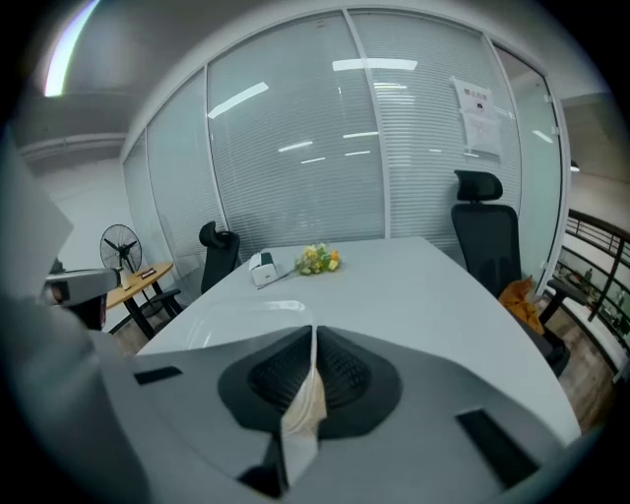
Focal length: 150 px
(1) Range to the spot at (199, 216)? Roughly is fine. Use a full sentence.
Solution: In this image, the depth of the spot at (199, 216) is roughly 1034 millimeters.
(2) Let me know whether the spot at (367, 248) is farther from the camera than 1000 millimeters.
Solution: no
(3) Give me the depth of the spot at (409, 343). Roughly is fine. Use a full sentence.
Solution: The spot at (409, 343) sits 242 millimeters from the camera.
